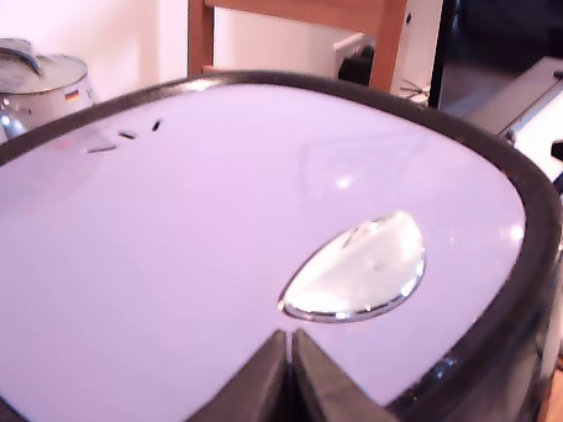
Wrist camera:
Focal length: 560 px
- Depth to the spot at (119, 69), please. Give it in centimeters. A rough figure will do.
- roughly 84 centimeters
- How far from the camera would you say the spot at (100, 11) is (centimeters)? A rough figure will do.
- roughly 78 centimeters
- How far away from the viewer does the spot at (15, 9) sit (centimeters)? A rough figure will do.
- roughly 69 centimeters
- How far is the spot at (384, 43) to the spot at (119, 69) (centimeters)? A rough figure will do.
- roughly 41 centimeters
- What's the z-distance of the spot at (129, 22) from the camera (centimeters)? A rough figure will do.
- roughly 82 centimeters
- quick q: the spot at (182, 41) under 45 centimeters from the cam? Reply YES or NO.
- NO
